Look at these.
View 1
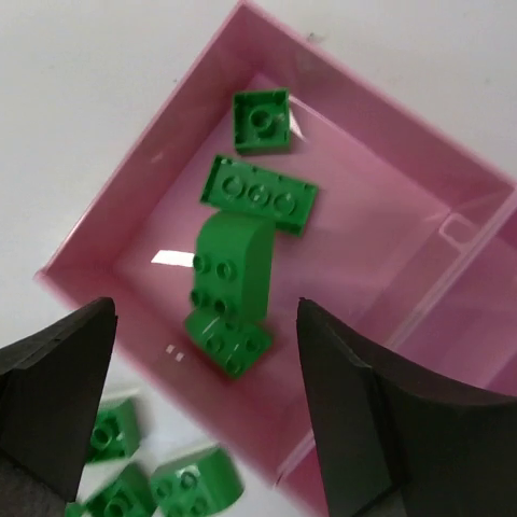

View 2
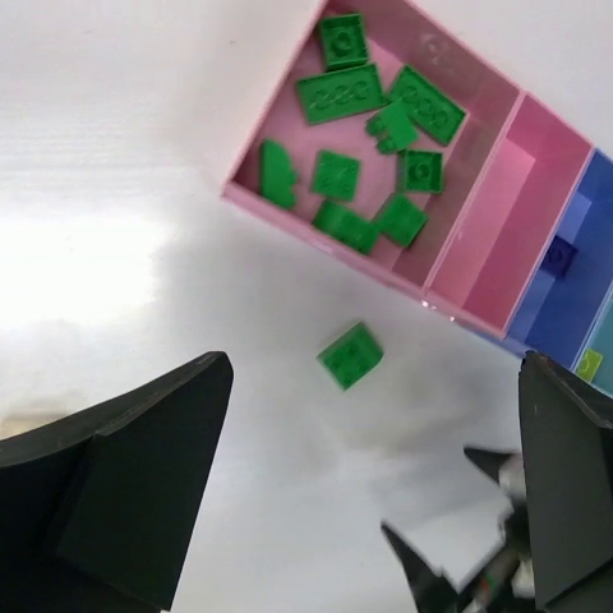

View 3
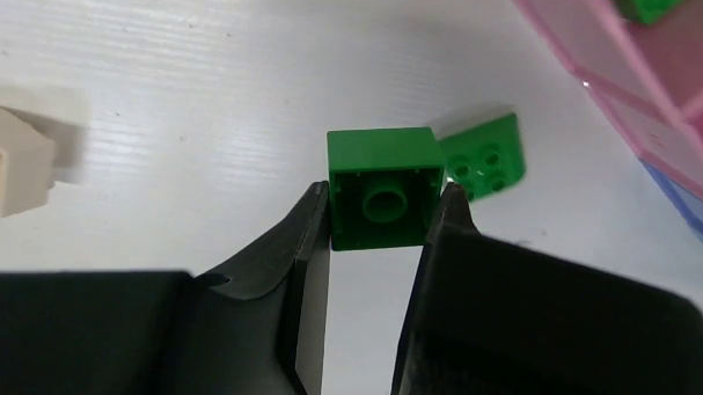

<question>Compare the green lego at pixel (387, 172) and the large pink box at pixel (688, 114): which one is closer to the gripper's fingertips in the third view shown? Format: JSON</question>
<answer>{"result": "green lego"}</answer>
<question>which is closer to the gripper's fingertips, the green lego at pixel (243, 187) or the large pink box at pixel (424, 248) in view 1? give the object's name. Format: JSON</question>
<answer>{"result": "green lego"}</answer>
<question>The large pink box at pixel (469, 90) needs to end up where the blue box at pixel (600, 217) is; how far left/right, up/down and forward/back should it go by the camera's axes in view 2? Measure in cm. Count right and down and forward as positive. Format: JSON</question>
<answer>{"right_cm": 13.1, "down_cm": 8.6, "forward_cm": 6.6}</answer>
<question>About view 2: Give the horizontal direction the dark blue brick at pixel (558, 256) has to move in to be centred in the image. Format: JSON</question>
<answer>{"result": "left"}</answer>
